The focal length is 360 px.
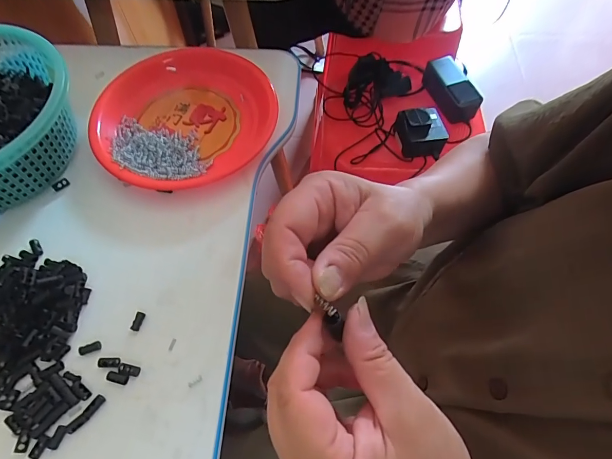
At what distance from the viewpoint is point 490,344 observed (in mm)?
260

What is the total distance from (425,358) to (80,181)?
17.28 inches

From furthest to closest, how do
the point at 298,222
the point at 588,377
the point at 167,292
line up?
1. the point at 167,292
2. the point at 588,377
3. the point at 298,222

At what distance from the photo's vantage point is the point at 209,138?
1.553ft

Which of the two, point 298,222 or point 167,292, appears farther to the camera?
point 167,292

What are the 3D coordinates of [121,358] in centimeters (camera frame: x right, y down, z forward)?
(-17.8, 12.4, 34.1)

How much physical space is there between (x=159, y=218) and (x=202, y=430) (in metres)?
0.229

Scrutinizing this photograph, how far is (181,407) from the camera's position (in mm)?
322

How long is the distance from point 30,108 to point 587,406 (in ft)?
1.910

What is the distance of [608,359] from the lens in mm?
199

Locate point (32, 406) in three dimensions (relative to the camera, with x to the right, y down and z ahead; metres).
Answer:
(-0.249, 0.161, 0.320)

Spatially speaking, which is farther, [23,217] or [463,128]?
[463,128]

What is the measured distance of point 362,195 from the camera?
0.643ft

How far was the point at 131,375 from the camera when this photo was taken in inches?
13.10

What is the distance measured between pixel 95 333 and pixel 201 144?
25.2cm

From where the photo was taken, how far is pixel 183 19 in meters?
1.816

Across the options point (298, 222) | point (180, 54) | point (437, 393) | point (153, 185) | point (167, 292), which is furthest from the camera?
point (180, 54)

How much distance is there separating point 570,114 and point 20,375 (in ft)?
1.666

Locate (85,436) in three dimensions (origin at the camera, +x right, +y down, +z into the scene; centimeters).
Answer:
(-19.5, 18.2, 31.0)

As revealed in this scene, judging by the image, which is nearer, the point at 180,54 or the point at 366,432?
the point at 366,432

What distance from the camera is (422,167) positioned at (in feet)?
2.326

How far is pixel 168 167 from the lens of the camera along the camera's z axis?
0.439 meters

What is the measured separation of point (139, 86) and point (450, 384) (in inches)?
20.23
